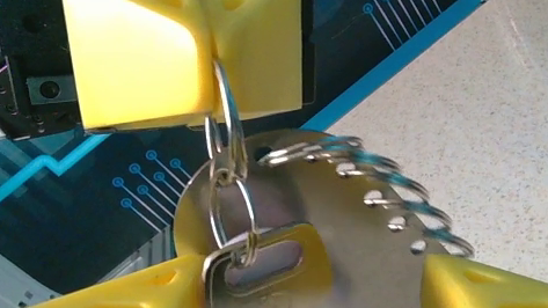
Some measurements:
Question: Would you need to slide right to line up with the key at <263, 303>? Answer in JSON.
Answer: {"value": false}

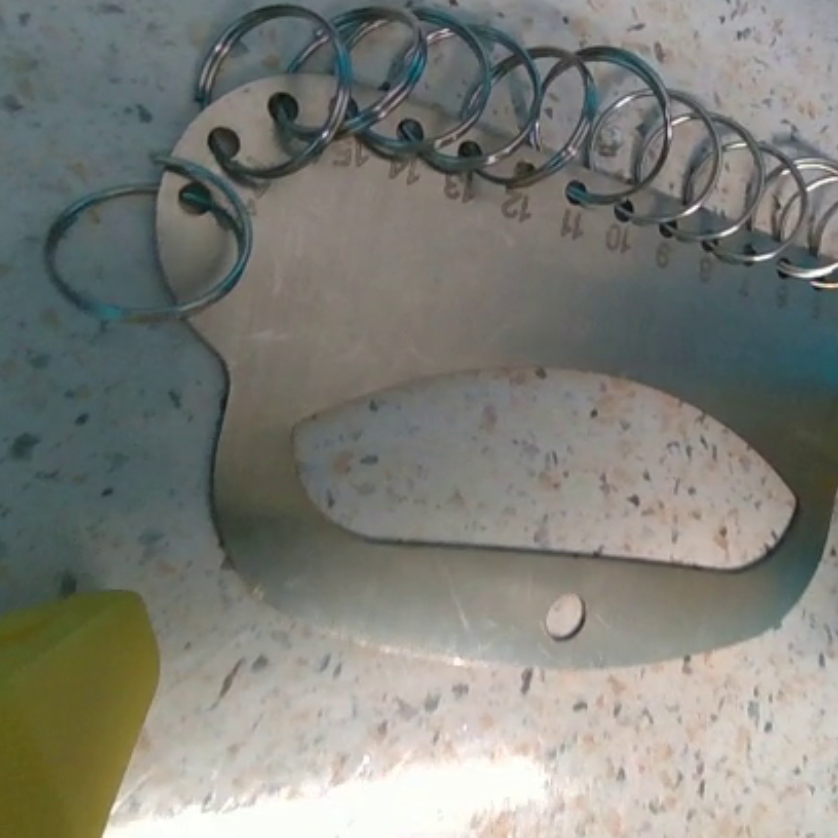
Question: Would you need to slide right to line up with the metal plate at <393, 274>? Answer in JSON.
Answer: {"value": false}

